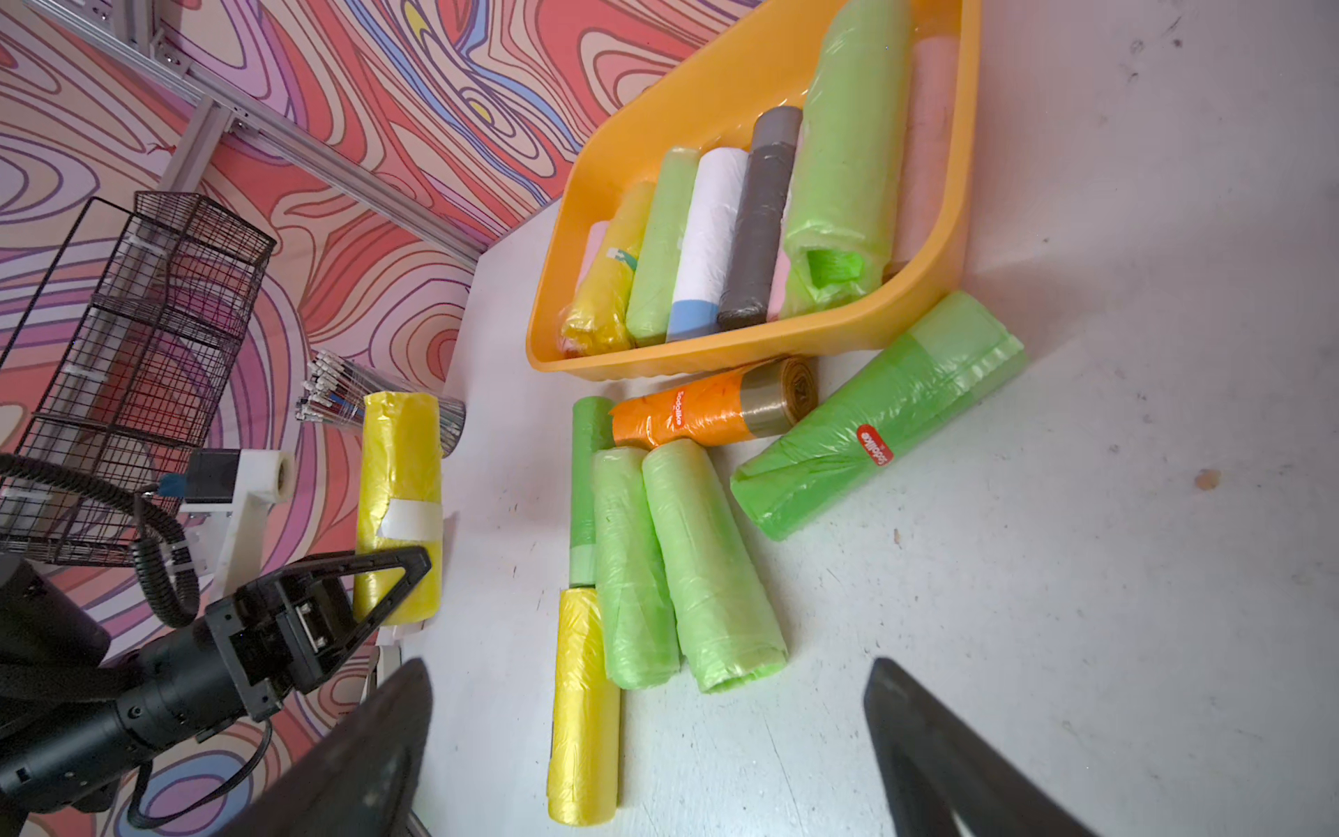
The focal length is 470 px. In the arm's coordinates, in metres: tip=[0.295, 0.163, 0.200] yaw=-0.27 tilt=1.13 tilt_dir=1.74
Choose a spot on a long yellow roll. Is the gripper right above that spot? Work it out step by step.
Long yellow roll: pixel (583, 762)
Where the gripper would land: (924, 691)
Error right in the image ≈ -0.206 m
Error up in the image ≈ -0.039 m
Image right, in the arm's axes = (cos(yaw), sin(yaw)) = (cos(-0.27), sin(-0.27)) = (0.964, -0.267)
Image up, in the arm's axes = (-sin(yaw), cos(yaw)) = (0.267, 0.964)
Move = error right × image right + error up × image up = -0.206 × (0.964, -0.267) + (-0.039) × (0.267, 0.964) = (-0.209, 0.017) m
Goal = tip + move = (0.295, 0.163) + (-0.209, 0.017) = (0.086, 0.180) m
Distance to move = √((-0.209)² + 0.017²) = 0.210 m
Lined up (within 0.02 m)? 0.210 ≥ 0.02, so no
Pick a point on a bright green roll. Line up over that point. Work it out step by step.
Bright green roll: pixel (946, 364)
Where the gripper would land: (924, 691)
Error right in the image ≈ 0.053 m
Error up in the image ≈ 0.124 m
Image right, in the arm's axes = (cos(yaw), sin(yaw)) = (cos(-0.27), sin(-0.27)) = (0.964, -0.267)
Image up, in the arm's axes = (-sin(yaw), cos(yaw)) = (0.267, 0.964)
Move = error right × image right + error up × image up = 0.053 × (0.964, -0.267) + 0.124 × (0.267, 0.964) = (0.084, 0.105) m
Goal = tip + move = (0.295, 0.163) + (0.084, 0.105) = (0.379, 0.268) m
Distance to move = √(0.084² + 0.105²) = 0.134 m
Lined up before moving (within 0.02 m)? 0.134 ≥ 0.02, so no
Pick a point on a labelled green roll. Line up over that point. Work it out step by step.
Labelled green roll: pixel (639, 635)
Where the gripper would land: (924, 691)
Error right in the image ≈ -0.143 m
Error up in the image ≈ 0.028 m
Image right, in the arm's axes = (cos(yaw), sin(yaw)) = (cos(-0.27), sin(-0.27)) = (0.964, -0.267)
Image up, in the arm's axes = (-sin(yaw), cos(yaw)) = (0.267, 0.964)
Move = error right × image right + error up × image up = -0.143 × (0.964, -0.267) + 0.028 × (0.267, 0.964) = (-0.130, 0.065) m
Goal = tip + move = (0.295, 0.163) + (-0.130, 0.065) = (0.165, 0.228) m
Distance to move = √((-0.130)² + 0.065²) = 0.145 m
Lined up before moving (within 0.02 m)? 0.145 ≥ 0.02, so no
